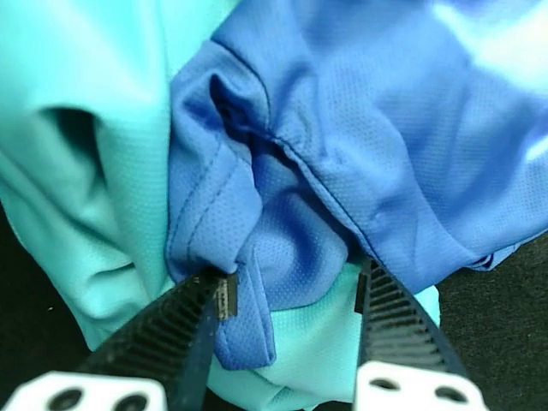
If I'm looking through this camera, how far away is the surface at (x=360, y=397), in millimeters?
About 72mm.
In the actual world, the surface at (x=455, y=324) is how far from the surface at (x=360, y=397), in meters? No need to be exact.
About 0.13m.
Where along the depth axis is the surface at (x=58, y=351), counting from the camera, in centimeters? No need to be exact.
About 20cm.
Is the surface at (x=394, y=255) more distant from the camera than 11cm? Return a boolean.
True
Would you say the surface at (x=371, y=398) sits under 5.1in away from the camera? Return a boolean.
True
